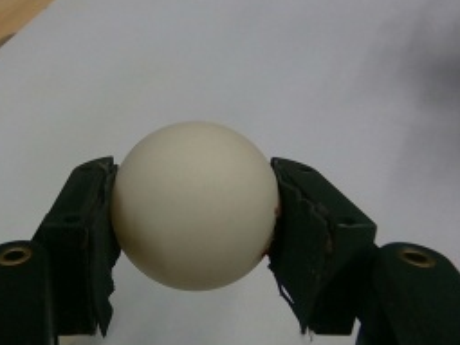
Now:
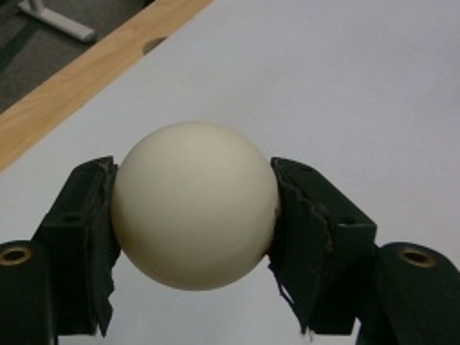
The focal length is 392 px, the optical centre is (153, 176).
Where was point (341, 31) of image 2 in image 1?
[224, 10]
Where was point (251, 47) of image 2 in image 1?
[115, 40]
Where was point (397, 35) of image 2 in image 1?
[288, 10]
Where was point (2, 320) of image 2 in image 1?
on the gripper
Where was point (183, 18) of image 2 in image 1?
[43, 6]
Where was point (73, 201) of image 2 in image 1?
on the gripper
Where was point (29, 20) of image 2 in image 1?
out of view
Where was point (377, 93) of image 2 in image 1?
[263, 89]
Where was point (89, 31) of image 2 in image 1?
out of view
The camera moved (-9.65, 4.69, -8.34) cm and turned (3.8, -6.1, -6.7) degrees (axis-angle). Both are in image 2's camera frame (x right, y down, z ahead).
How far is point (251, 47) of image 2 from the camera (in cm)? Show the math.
Match in image 1: (115, 40)
Lens distortion: small
Without the rotation = (115, 40) rotated by (-3.8, 6.1, 6.7) degrees = (171, 68)
Disparity in x = 171 - 251 = -80 px
Pixels from centre = 171 - 153 = 18 px
Depth = (focal length * move right - pixels from centre * move ahead) / disparity = (392 * (-9.65) - 18 * (-8.34)) / (-80) = (-3782.8 - (-150.12)) / (-80) = -3632.68 / (-80) = 45.4 cm
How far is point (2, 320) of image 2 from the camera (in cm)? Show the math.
Match in image 1: it moves with the camera, so can't triangulate
Depth by eye: about 5.6 cm
